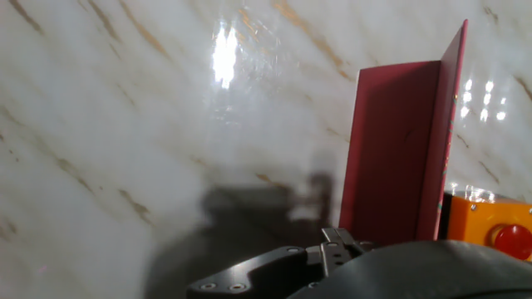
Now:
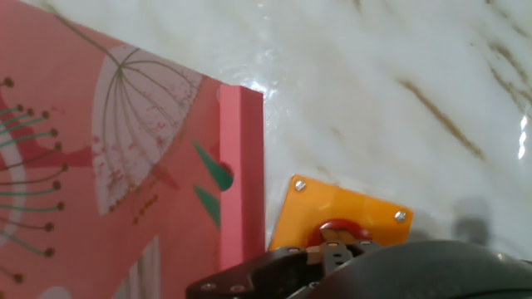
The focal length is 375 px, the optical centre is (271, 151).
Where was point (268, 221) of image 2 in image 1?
hidden
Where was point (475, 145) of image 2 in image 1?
out of view
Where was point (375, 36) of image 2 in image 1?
[502, 47]
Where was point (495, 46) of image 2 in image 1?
out of view
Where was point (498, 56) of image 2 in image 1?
out of view
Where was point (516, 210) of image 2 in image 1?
out of view
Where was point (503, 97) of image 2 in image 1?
out of view
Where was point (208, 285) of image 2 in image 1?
on the gripper
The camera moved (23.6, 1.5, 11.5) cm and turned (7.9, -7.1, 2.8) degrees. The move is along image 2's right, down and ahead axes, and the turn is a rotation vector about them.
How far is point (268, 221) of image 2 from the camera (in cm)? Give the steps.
Same point in image 1: hidden, so can't triangulate
Estimated depth ~ 29.9 cm
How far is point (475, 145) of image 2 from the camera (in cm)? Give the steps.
Same point in image 1: out of view, so can't triangulate
Estimated depth ~ 29.8 cm
